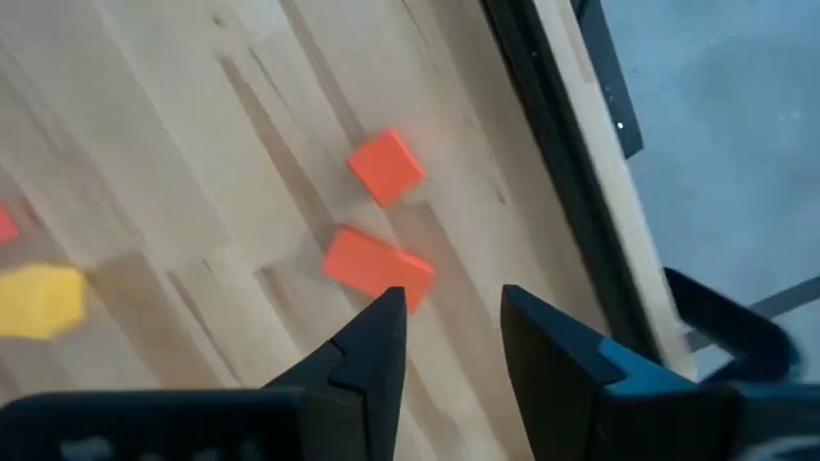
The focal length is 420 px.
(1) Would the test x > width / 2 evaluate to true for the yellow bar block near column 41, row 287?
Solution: No.
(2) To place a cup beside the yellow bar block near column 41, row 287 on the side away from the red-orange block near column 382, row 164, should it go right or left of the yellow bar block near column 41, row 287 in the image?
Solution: Left.
